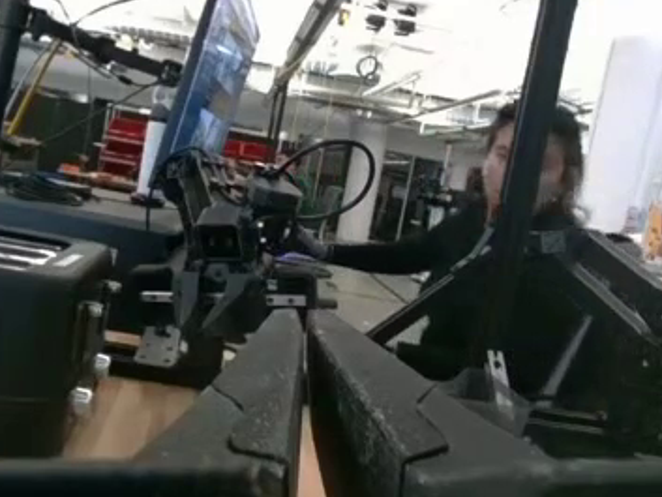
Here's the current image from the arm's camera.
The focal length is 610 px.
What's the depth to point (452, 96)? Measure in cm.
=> 507.9 cm from the camera.
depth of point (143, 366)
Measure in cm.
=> Roughly 73.3 cm.
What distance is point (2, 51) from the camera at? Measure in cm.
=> It's roughly 107.6 cm from the lens.
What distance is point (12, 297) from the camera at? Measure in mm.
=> It's 461 mm away.
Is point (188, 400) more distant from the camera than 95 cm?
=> no
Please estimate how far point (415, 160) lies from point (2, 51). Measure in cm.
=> I get 438.0 cm.
